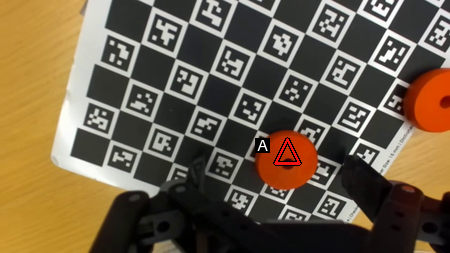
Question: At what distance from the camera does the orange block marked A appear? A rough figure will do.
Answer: Approx. 6 inches.

